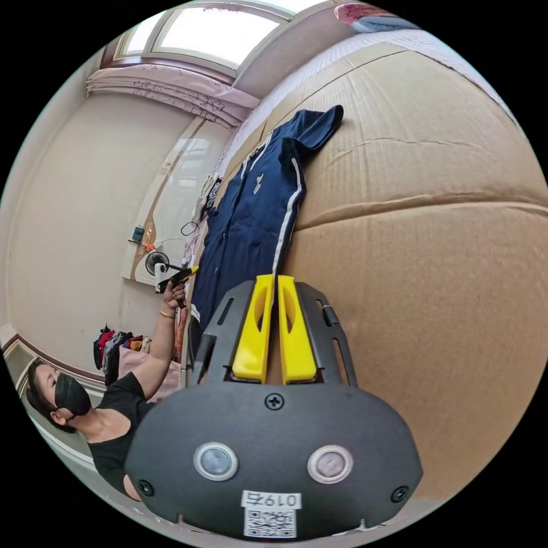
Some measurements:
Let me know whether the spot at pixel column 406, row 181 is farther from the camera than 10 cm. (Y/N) Y
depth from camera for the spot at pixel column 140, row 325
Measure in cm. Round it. 236
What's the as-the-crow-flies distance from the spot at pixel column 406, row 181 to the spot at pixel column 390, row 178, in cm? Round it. 3
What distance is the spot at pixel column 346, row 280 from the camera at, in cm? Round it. 25
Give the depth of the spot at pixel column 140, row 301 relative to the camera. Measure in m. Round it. 2.35
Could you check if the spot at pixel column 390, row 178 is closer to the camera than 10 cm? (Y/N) N
